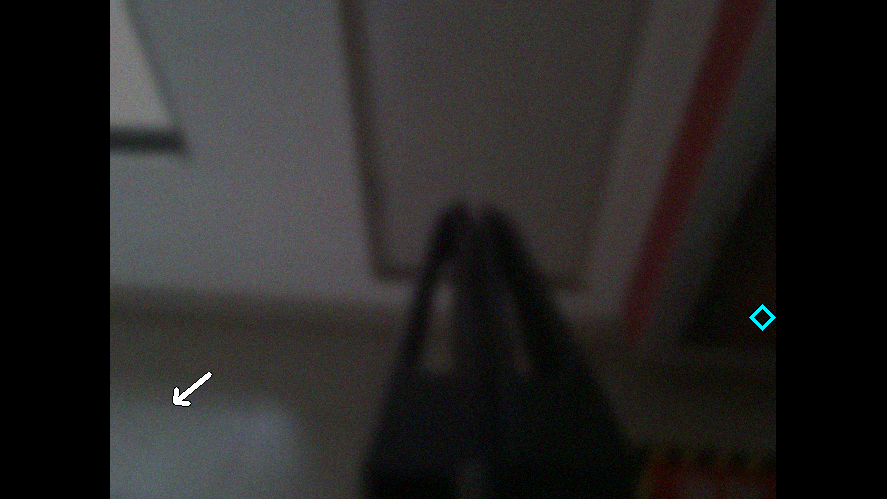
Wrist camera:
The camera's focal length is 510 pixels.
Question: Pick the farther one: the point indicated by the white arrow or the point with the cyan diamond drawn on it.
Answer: the point indicated by the white arrow

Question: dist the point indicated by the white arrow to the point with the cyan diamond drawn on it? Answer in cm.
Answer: ~141.9 centimeters

